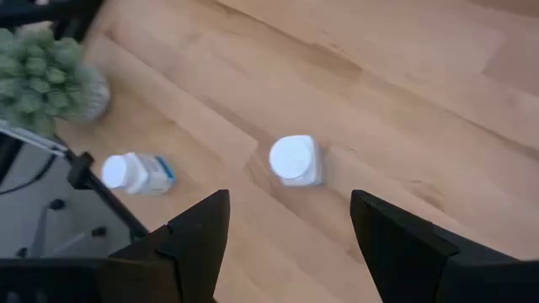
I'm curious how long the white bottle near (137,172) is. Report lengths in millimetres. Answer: 86 millimeters
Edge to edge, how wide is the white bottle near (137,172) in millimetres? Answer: 50 millimeters
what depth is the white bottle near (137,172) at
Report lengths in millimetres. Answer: 328 millimeters
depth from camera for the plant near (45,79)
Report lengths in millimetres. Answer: 355 millimeters
